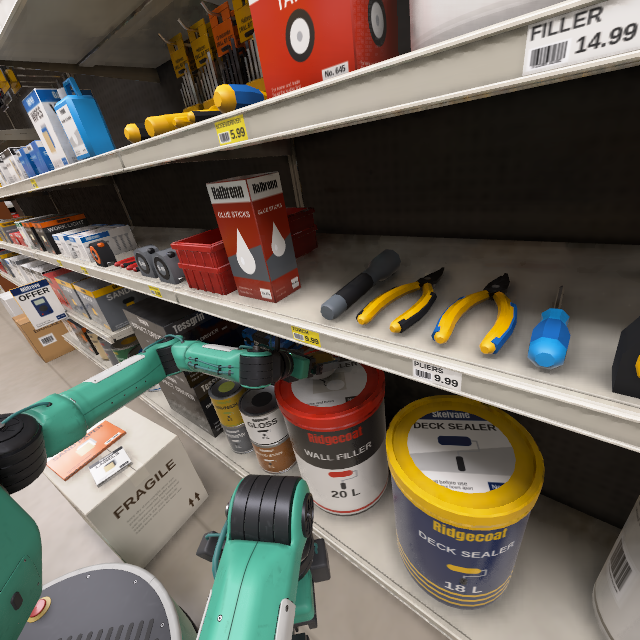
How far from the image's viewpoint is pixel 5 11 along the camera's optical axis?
0.589m

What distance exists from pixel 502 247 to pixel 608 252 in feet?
0.511

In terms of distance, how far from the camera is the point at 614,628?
0.602 metres

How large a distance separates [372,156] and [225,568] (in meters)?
0.791

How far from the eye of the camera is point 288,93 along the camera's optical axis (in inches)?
12.39

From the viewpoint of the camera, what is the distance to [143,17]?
689mm

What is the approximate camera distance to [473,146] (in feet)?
2.028

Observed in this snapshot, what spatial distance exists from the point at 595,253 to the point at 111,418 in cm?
148.9

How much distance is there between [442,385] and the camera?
360mm

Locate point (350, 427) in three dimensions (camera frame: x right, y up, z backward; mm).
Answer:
(71, -252, -748)

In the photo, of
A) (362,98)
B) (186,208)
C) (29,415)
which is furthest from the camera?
(186,208)

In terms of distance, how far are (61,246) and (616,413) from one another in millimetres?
1585

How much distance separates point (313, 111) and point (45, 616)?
45.25 inches

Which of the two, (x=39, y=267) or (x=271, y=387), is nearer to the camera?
(x=271, y=387)

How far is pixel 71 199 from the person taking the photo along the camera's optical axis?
2.160 metres

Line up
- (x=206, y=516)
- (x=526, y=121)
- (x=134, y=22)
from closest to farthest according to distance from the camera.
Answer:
(x=526, y=121), (x=134, y=22), (x=206, y=516)

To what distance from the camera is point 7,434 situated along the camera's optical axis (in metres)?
0.544

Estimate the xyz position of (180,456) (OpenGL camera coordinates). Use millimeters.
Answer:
(-477, -466, -1091)

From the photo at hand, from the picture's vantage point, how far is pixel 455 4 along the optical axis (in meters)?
0.236

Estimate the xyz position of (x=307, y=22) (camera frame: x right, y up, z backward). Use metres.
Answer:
(-0.012, 0.278, -0.298)

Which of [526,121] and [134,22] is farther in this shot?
[134,22]

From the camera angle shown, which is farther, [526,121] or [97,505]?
[97,505]

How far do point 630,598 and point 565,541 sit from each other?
24.9 cm
